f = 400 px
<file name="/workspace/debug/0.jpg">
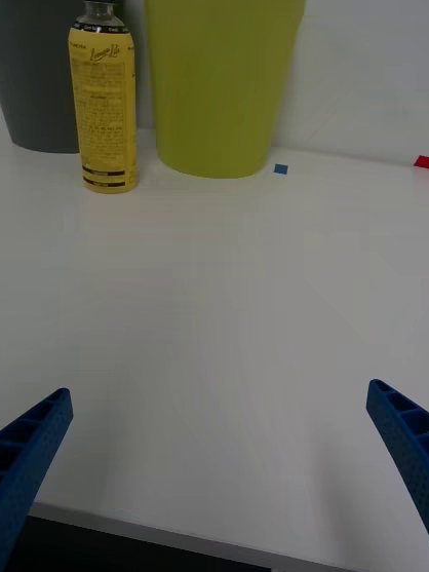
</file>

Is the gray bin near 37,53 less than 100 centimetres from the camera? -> yes
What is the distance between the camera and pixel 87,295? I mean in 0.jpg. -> around 31.7 centimetres
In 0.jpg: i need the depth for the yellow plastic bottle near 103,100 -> around 40.3 centimetres
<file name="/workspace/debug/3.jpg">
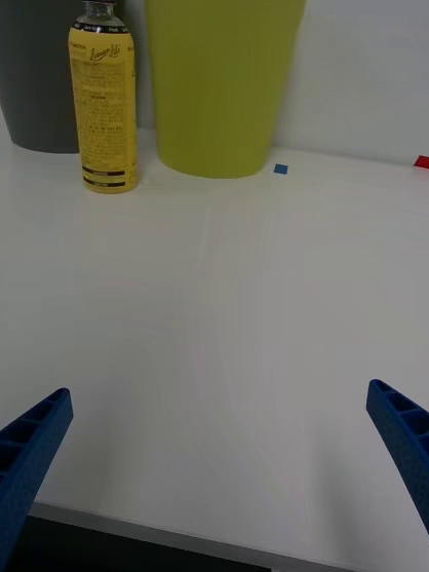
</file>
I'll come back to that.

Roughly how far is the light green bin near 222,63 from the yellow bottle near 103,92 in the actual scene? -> around 13.8 centimetres
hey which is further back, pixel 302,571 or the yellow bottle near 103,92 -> the yellow bottle near 103,92
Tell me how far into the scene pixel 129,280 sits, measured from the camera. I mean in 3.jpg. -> around 33.7 centimetres
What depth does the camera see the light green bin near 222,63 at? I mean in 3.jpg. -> around 44.0 centimetres
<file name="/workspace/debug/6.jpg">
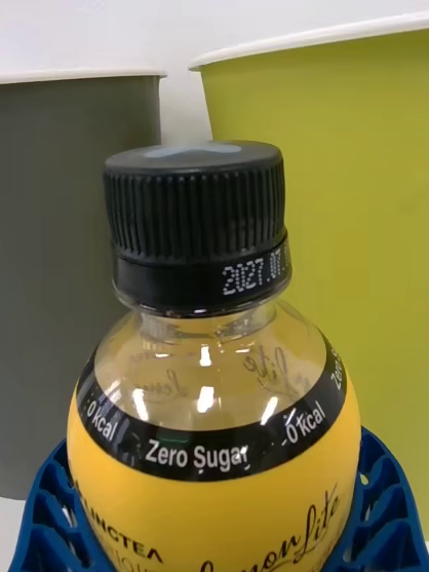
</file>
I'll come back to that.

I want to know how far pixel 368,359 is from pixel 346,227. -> around 5.6 centimetres
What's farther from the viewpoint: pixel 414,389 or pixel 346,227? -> pixel 414,389
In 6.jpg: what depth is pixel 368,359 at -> around 15.4 centimetres
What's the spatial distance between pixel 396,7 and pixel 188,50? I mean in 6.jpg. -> around 13.3 centimetres
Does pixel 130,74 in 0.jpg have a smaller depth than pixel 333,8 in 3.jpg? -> yes
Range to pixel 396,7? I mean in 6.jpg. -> around 24.1 centimetres
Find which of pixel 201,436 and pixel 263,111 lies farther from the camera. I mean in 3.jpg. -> pixel 263,111
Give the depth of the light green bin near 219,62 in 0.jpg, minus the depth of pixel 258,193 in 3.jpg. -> -7.0 centimetres
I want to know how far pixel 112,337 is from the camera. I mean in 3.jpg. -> around 28.4 centimetres
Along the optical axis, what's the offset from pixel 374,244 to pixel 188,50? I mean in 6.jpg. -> around 14.0 centimetres
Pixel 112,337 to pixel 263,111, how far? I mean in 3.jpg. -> around 35.9 centimetres
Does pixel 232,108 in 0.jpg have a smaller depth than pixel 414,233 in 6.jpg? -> no
